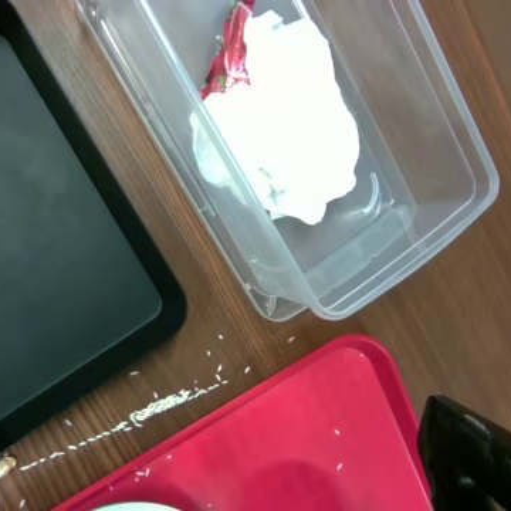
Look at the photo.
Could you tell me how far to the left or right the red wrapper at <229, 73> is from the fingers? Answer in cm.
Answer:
2.4 centimeters right.
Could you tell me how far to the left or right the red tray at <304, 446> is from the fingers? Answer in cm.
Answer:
9.3 centimeters right.
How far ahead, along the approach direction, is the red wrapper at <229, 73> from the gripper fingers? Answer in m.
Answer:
About 0.317 meters.
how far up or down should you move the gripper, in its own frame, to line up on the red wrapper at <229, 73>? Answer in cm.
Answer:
4.3 centimeters up.
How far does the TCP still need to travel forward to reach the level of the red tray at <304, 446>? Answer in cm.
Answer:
About 21.9 centimeters.
